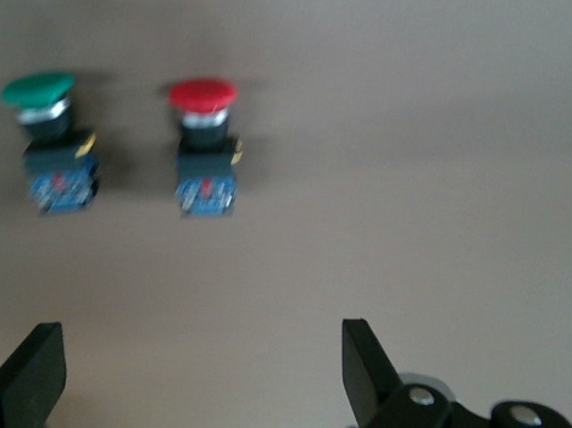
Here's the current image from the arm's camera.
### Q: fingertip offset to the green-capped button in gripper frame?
left: 9.6 centimetres, up: 8.4 centimetres, forward: 10.6 centimetres

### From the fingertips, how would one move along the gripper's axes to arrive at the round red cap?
left: 0.7 centimetres, up: 8.2 centimetres, forward: 11.5 centimetres

